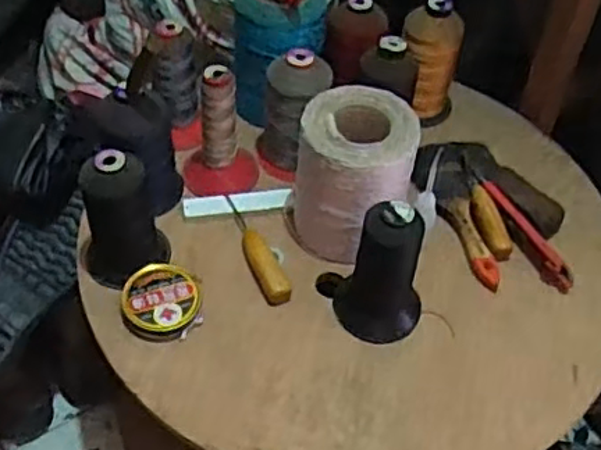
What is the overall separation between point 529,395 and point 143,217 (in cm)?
36.9

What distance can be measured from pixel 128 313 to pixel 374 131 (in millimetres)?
270

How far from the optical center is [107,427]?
0.957m

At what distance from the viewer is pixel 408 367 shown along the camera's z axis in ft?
2.229

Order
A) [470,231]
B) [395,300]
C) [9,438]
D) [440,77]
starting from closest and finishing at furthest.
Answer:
[395,300] → [470,231] → [440,77] → [9,438]

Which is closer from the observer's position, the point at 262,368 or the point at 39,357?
the point at 262,368

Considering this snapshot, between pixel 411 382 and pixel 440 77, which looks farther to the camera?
pixel 440 77

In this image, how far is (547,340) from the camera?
0.705 m

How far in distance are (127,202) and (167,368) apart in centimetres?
15.0

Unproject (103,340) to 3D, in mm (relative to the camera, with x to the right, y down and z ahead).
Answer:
(-172, 101, 670)

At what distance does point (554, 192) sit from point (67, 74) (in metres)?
0.701

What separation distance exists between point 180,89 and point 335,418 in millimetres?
379

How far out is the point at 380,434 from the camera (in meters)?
0.634

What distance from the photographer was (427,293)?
0.729 meters

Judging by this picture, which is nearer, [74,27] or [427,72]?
[427,72]

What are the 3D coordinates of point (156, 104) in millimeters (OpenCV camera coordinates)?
(-131, -109, 700)

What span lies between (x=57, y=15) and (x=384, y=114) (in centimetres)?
67.3

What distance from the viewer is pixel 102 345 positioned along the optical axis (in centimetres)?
66.9

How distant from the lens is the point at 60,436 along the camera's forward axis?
0.949 meters

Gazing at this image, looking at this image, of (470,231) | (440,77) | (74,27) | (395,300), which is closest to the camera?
(395,300)

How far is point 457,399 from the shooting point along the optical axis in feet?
2.170

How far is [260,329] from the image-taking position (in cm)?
69.2

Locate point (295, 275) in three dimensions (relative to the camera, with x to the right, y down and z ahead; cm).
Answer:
(-0.5, 4.8, 73.3)
